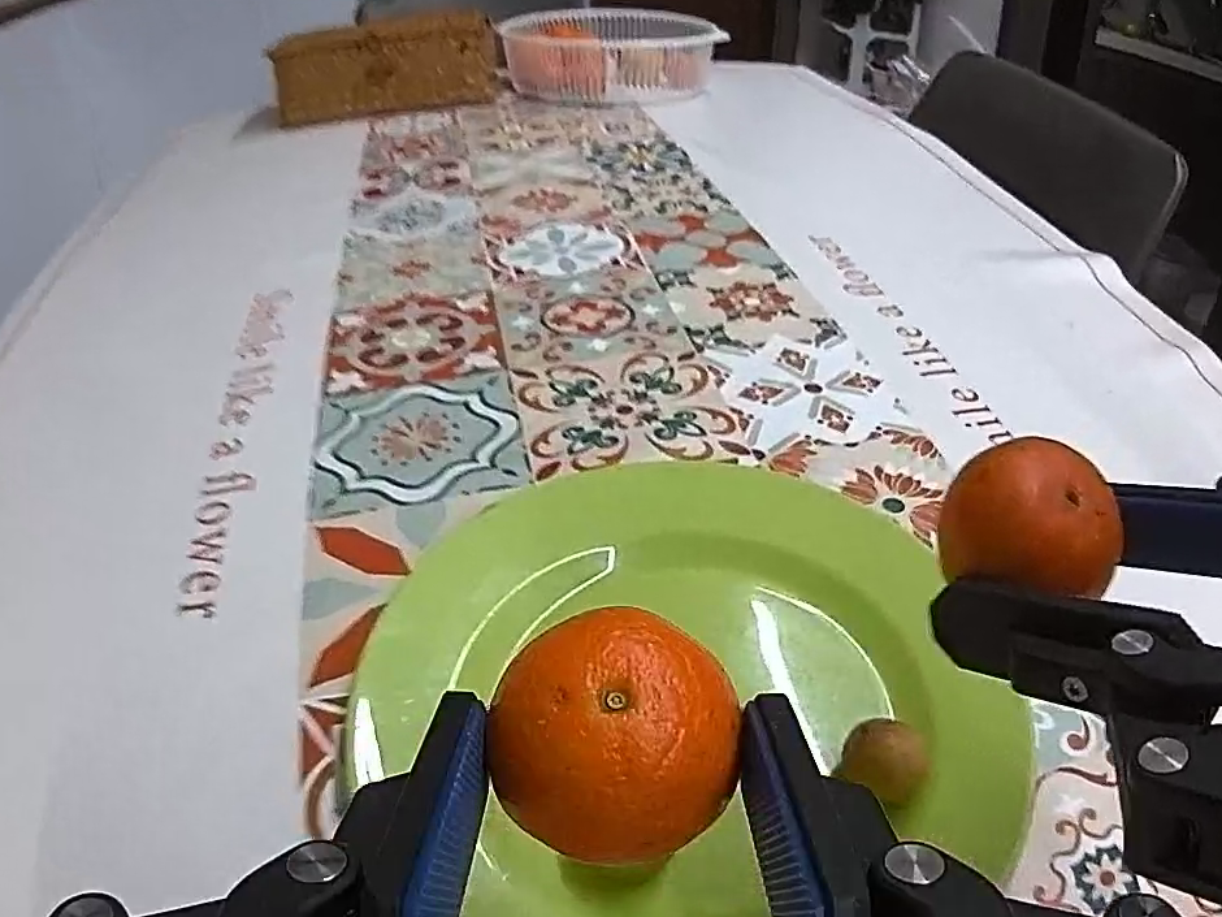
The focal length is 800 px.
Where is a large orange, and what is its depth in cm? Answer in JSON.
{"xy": [611, 732], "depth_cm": 10.4}
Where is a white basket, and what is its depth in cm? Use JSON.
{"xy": [633, 52], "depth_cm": 77.1}
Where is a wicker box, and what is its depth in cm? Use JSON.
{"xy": [410, 64], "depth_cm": 75.5}
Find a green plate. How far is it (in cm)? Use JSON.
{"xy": [800, 587], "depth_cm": 28.9}
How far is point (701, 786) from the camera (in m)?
0.11
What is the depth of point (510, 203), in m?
0.57
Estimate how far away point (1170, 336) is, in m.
0.46
